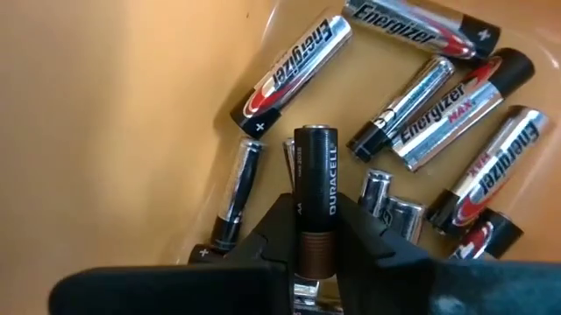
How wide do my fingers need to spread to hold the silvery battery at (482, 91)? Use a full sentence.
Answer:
A grasp on the silvery battery at (482, 91) requires a jaw opening of about 1.4 centimeters.
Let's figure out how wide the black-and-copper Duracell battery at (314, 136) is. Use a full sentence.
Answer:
The black-and-copper Duracell battery at (314, 136) measures 1.3 centimeters across.
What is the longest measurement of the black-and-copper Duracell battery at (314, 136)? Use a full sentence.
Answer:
The physical length of the black-and-copper Duracell battery at (314, 136) comes to roughly 4.5 centimeters.
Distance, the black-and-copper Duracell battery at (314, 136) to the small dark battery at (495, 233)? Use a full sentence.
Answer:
The black-and-copper Duracell battery at (314, 136) and the small dark battery at (495, 233) sit about 7.5 centimeters from each other.
